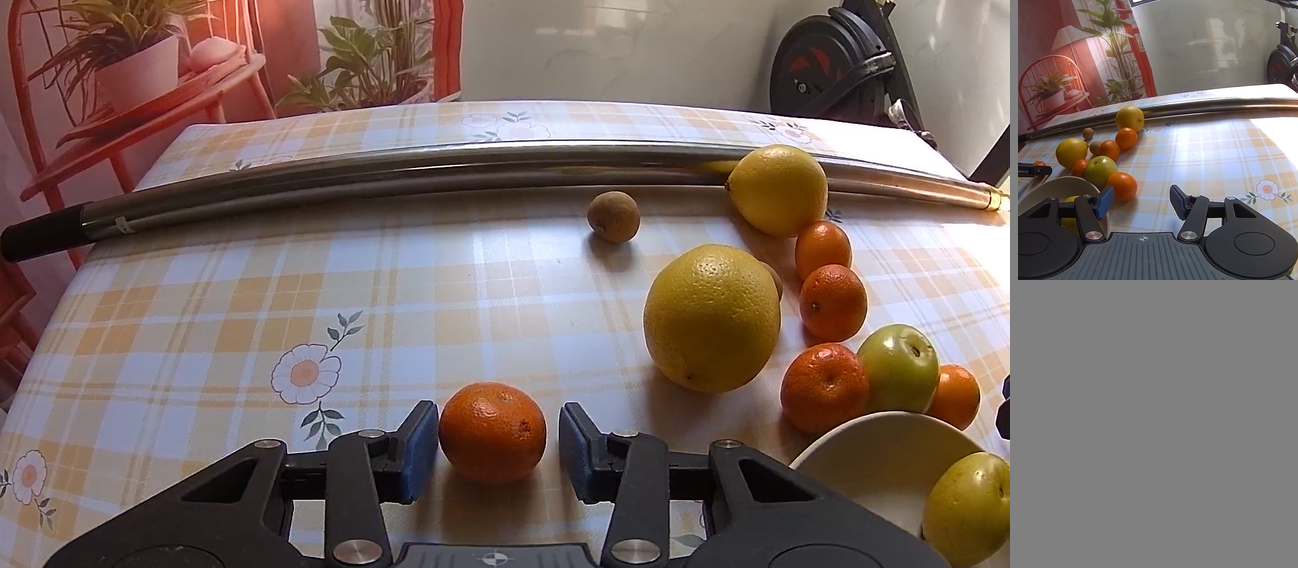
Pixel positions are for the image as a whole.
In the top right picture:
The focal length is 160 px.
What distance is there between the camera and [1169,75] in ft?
4.31

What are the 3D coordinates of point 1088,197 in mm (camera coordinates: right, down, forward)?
(-44, 37, 91)

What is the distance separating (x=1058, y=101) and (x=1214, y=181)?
0.98 metres

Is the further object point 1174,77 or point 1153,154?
point 1174,77

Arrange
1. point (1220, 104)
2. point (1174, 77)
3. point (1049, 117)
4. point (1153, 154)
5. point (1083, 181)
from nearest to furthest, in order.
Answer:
point (1083, 181) → point (1153, 154) → point (1220, 104) → point (1049, 117) → point (1174, 77)

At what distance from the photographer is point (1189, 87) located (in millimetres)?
1364

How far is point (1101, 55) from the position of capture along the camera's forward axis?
2.917ft

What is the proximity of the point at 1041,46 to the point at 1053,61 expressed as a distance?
0.13 meters

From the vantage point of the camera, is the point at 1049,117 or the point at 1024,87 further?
the point at 1049,117

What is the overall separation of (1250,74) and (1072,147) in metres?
1.48

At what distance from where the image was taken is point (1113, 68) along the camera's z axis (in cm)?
96.9

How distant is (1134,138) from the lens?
0.910ft

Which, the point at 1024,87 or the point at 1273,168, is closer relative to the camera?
the point at 1273,168

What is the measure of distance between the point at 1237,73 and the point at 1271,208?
4.553 feet

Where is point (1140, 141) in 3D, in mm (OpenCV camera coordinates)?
(-33, 3, 295)

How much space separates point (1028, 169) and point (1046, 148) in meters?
0.20

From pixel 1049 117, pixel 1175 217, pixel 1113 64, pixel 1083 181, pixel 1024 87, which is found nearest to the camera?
pixel 1175 217

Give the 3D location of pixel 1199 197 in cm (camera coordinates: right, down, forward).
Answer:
(2.7, 3.6, 9.5)

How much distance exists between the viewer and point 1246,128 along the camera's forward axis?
0.829 ft

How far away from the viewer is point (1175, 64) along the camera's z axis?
1.26 m

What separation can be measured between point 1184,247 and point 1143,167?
0.19 meters

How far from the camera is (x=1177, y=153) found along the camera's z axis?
0.25 metres

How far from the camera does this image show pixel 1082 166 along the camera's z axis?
0.22 metres
